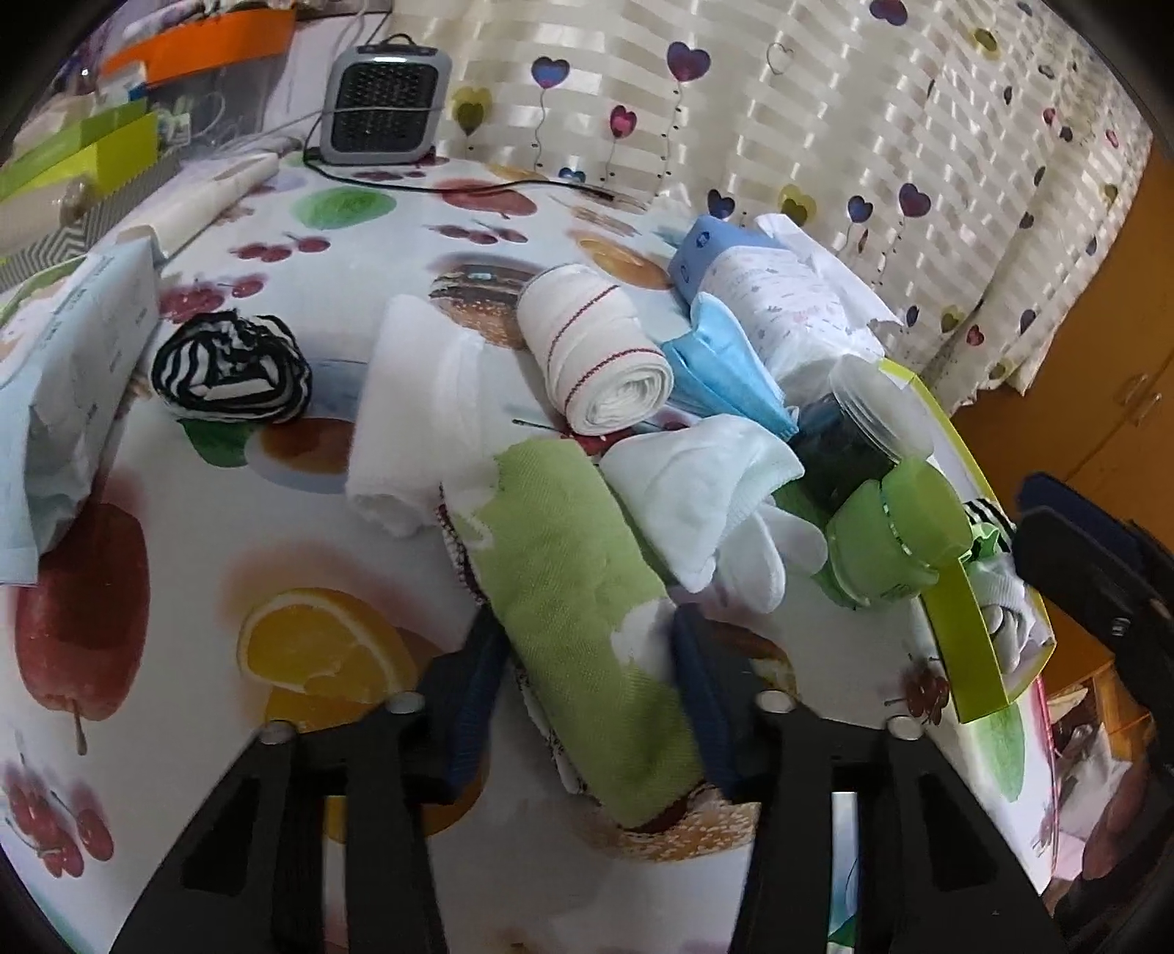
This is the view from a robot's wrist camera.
> Along the camera's axes, how far is it from the green terry cloth located at (560, 568) to the white cloth located at (605, 376) in each of left/right, up/down and forward/back? In millimetres, please.
13 mm to the right; 59 mm up; 50 mm forward
> Considering the gripper fingers open to 80 mm, is the green terry cloth located at (560, 568) narrow enough to fit between them?
Yep
> is the light blue cloth located at (719, 376) closer to the camera than the green terry cloth located at (560, 568) or farther? one word please
Farther
> Measured from the green terry cloth located at (560, 568), is the light blue cloth located at (719, 376) up or down in the camera frame?
Up
